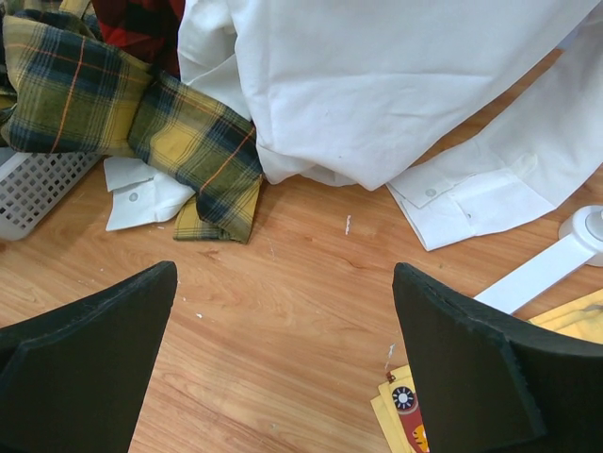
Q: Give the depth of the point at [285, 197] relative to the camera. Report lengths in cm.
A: 44.3 centimetres
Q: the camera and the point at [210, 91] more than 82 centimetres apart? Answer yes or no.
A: no
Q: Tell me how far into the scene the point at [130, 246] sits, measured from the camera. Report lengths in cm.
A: 42.3 centimetres
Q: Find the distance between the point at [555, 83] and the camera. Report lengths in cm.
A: 40.2 centimetres
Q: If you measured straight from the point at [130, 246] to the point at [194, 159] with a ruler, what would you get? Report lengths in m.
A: 0.129 metres
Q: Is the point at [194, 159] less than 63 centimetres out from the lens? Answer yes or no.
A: yes
